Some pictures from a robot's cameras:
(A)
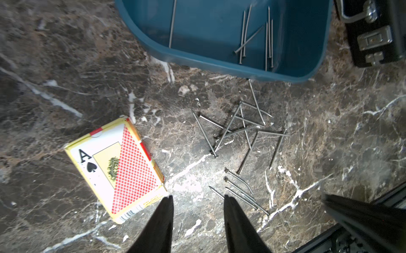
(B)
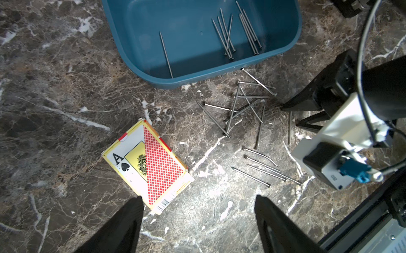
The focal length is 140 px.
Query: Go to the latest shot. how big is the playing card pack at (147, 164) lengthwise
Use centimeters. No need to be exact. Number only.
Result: 10
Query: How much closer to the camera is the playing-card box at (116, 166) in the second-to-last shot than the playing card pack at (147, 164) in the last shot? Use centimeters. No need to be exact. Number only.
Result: 3
